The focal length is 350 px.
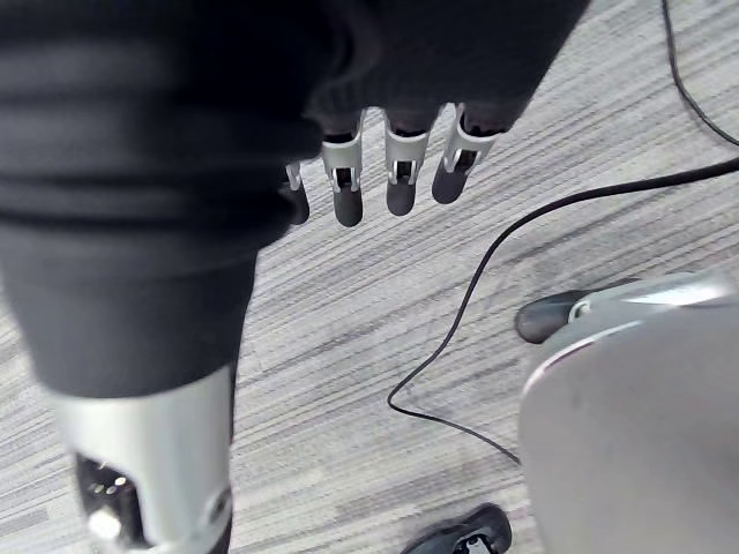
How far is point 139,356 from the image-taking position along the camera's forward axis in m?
0.084

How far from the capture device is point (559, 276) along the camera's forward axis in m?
0.512

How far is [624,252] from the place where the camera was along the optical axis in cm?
49.0

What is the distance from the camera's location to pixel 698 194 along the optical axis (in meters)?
0.467

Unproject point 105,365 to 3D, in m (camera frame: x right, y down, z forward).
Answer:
(-0.061, 0.018, 0.084)

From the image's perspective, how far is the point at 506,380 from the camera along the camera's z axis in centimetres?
53.3

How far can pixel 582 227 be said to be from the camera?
1.655 feet

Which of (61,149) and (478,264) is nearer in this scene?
(61,149)

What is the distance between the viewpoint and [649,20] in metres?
0.484

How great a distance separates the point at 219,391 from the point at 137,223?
54 mm

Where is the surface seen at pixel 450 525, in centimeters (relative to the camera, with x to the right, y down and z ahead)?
(14.3, 37.7, 55.5)

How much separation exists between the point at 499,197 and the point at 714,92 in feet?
0.995

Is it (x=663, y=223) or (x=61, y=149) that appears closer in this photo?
(x=61, y=149)

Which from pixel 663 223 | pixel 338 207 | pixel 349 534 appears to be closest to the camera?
pixel 338 207

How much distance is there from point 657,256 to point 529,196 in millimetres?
187

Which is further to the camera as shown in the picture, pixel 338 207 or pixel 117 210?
pixel 338 207

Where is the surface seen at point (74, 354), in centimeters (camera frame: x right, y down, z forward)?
(-6.8, 1.6, 8.3)

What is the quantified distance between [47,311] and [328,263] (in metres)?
0.546

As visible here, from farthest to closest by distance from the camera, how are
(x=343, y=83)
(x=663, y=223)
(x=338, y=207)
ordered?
(x=663, y=223) > (x=338, y=207) > (x=343, y=83)

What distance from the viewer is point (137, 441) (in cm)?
9.2

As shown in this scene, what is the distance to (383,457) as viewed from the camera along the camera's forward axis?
1.926 ft

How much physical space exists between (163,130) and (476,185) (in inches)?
21.52

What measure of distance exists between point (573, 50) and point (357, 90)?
0.635 meters
